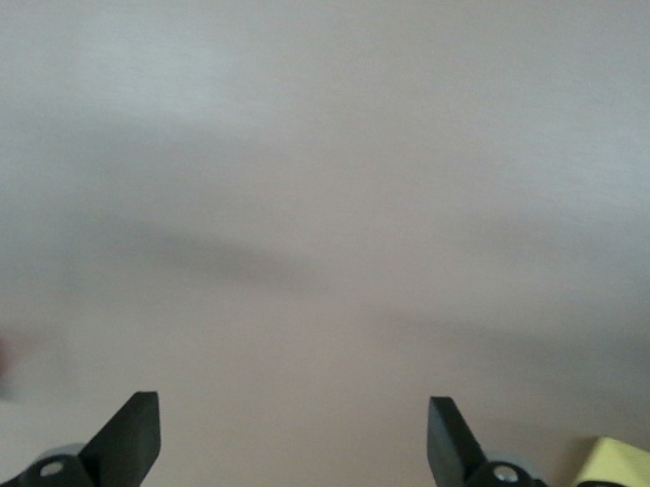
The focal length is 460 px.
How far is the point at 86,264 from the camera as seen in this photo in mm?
383

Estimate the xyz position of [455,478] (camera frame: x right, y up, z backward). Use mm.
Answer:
(34, -61, -117)

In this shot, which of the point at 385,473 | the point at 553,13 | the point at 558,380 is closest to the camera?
the point at 553,13

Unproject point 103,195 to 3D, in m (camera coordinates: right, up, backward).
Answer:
(-0.180, 0.039, -0.368)

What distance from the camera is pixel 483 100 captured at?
31.6cm

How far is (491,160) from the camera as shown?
0.323m

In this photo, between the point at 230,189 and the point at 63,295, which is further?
the point at 63,295

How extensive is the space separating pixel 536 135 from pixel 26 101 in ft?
1.275

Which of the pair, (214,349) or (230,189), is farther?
(214,349)

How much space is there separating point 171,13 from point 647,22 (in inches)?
12.70

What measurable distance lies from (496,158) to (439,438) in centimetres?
23.8

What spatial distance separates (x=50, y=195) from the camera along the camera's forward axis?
375 mm

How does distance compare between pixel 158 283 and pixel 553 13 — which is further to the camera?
pixel 158 283

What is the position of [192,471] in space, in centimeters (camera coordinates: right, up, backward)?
(-12.0, -20.6, -40.9)

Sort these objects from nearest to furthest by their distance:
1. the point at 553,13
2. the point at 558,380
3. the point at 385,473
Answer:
the point at 553,13
the point at 558,380
the point at 385,473

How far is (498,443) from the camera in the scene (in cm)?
36.4

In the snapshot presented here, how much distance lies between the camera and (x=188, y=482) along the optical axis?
413mm

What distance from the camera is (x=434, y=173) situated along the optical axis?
330 millimetres

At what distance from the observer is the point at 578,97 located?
1.007 feet

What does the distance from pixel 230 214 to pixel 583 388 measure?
30.2 cm

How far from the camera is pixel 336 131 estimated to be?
333 millimetres

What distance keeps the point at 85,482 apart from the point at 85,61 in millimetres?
341

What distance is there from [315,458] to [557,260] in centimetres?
25.3
